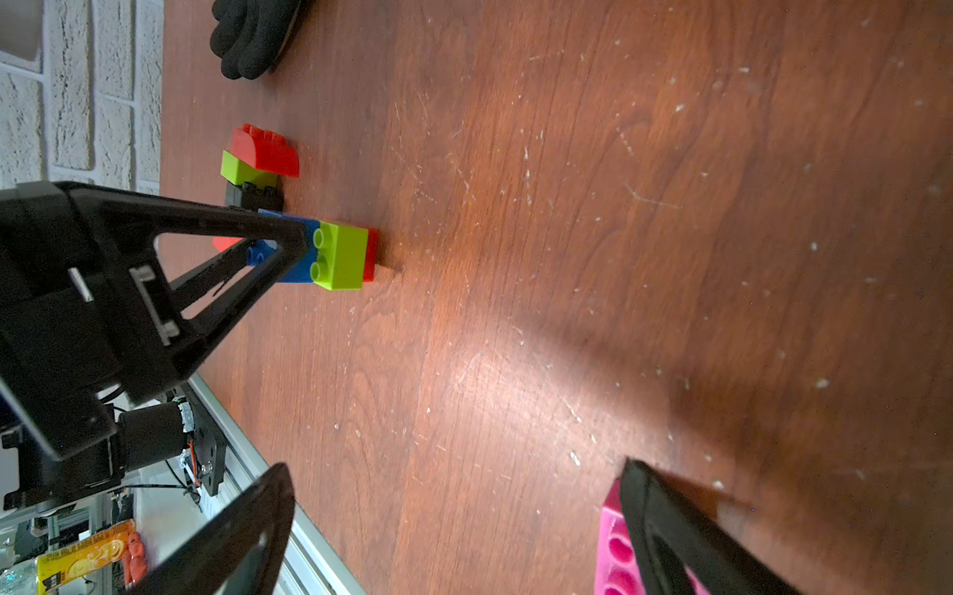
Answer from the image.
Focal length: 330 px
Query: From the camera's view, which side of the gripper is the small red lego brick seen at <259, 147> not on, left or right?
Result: Right
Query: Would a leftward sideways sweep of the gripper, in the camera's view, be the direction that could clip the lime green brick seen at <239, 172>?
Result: Yes
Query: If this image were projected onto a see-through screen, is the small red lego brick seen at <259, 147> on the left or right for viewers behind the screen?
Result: Right
